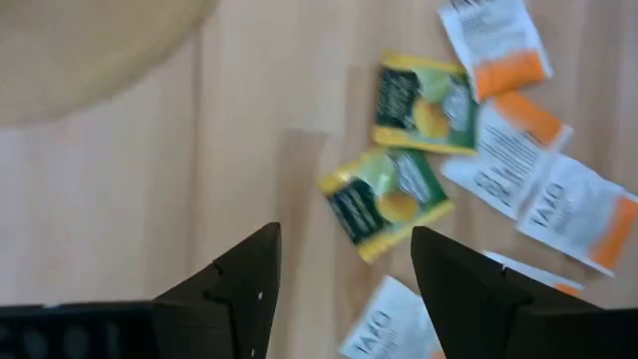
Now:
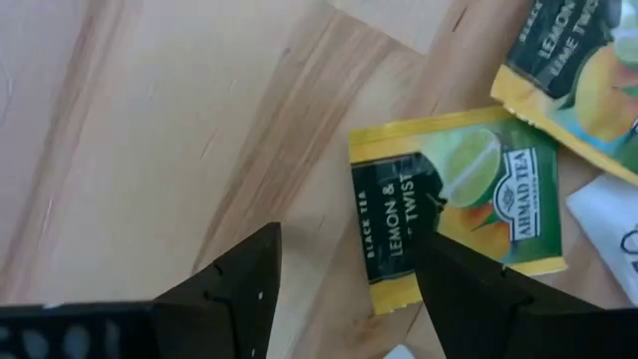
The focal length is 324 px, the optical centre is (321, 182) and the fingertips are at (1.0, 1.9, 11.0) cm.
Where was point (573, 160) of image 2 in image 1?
[432, 153]
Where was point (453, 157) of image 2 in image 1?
[371, 173]
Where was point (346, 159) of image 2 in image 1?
[322, 192]
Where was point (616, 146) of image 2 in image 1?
[447, 138]
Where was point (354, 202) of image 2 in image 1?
[334, 211]
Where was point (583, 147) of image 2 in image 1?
[431, 146]
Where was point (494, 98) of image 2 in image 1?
[378, 141]
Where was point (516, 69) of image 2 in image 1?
[383, 125]
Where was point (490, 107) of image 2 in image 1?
[379, 147]
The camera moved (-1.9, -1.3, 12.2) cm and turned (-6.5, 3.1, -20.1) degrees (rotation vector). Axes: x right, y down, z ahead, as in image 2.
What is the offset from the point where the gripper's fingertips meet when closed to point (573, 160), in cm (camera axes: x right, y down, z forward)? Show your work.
Match in image 1: (432, 153)
Lens distortion: small
Corrected for the turn = (432, 153) rotated by (6.5, -3.1, 20.1) degrees = (424, 154)
Shift in x = 424 − 573 = -149 px
Pixels from centre = 424 − 321 = 103 px
Depth = (focal length × move right − pixels from centre × move ahead) ÷ shift = (324 × (-1.9) − 103 × 12.2) ÷ (-149) = (-615.6 − 1256.6) ÷ (-149) = -1872.2 ÷ (-149) = 12.6 cm
Right of the camera = (x − centre x) × depth ÷ focal length = (573 − 321) × 12.6 ÷ 324 = 9.8 cm
Down from the camera = (y − centre y) × depth ÷ focal length = (160 − 182) × 12.6 ÷ 324 = -0.9 cm
From the fingertips = (right, down, depth) − fingertips = (9.8, -0.9, 12.6) − (1.0, 1.9, 11.0) = (8.8, -2.8, 1.6) cm
Would the fingertips close on that exact spot? no
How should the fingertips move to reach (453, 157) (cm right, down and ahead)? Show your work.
Match in image 1: (371, 173)
Lens distortion: small
Corrected for the turn = (371, 173) rotated by (6.5, -3.1, 20.1) degrees = (360, 152)
Shift in x = 360 − 453 = -93 px
Pixels from centre = 360 − 321 = 39 px
Depth = (focal length × move right − pixels from centre × move ahead) ÷ shift = (324 × (-1.9) − 39 × 12.2) ÷ (-93) = (-615.6 − 475.8) ÷ (-93) = -1091.4 ÷ (-93) = 11.7 cm
Right of the camera = (x − centre x) × depth ÷ focal length = (453 − 321) × 11.7 ÷ 324 = 4.8 cm
Down from the camera = (y − centre y) × depth ÷ focal length = (157 − 182) × 11.7 ÷ 324 = -0.9 cm
From the fingertips = (right, down, depth) − fingertips = (4.8, -0.9, 11.7) − (1.0, 1.9, 11.0) = (3.8, -2.8, 0.7) cm
Would the fingertips close on that exact spot? no
